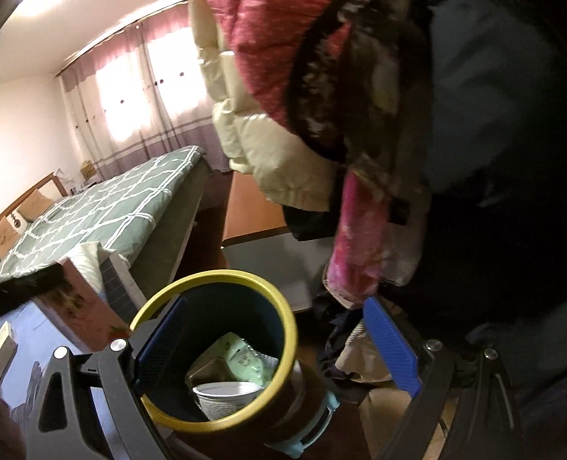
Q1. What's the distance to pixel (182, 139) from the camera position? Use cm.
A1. Around 257.4 centimetres.

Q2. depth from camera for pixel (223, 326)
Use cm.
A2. Around 35.8 centimetres.

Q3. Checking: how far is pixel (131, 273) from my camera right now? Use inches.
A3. Around 29.6 inches.

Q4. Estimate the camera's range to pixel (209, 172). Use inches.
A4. Around 83.7 inches.

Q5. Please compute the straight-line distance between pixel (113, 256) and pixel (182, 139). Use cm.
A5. Around 261.8 centimetres.

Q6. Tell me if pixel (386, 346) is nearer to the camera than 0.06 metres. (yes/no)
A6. No.

